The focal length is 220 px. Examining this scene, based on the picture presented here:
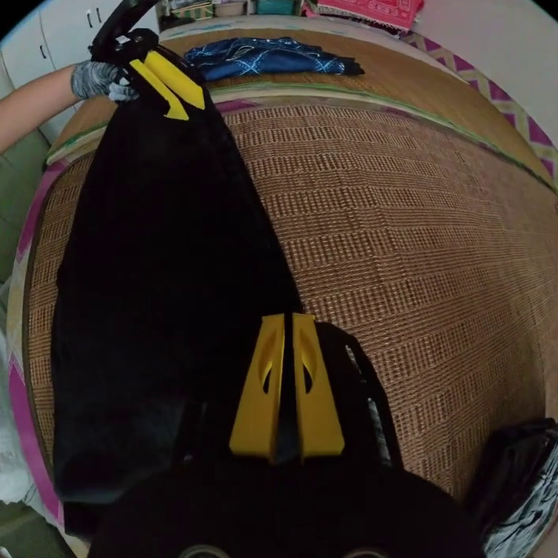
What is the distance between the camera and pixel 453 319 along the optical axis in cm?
20.1

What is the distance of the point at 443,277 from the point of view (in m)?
0.22

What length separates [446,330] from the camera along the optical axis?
19.5 cm

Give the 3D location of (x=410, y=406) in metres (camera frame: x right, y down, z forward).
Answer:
(0.124, 0.115, 0.161)

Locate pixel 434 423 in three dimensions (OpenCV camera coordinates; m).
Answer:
(0.159, 0.141, 0.158)

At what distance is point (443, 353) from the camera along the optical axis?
185 mm

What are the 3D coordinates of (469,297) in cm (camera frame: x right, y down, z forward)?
(23.5, 1.2, 21.2)

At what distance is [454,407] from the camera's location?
16.1 cm

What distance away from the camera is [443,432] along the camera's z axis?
6.00 inches

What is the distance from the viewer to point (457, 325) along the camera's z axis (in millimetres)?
198

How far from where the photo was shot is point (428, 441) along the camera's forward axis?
14.9cm

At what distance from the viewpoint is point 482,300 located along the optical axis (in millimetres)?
209
